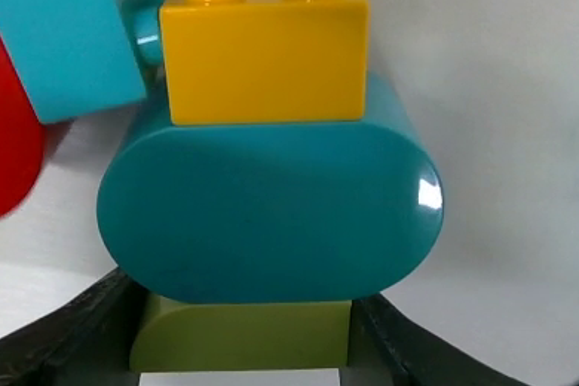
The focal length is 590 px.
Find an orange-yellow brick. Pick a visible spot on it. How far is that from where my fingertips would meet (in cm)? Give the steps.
Where the fingertips would meet: pixel (240, 281), depth ≈ 14.9 cm
Orange-yellow brick: pixel (262, 43), depth ≈ 9.0 cm
Ahead = object depth - fingertip depth = 9.0 - 14.9 = -5.9 cm
Right of the fingertips ≈ 0.6 cm
Down from the fingertips ≈ -4.3 cm
Distance = √(ahead² + right² + down²) = √((-5.9)² + 0.6² + (-4.3)²) = 7.3 cm
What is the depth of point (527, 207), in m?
0.148
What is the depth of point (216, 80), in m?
0.092
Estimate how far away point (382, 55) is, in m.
0.126
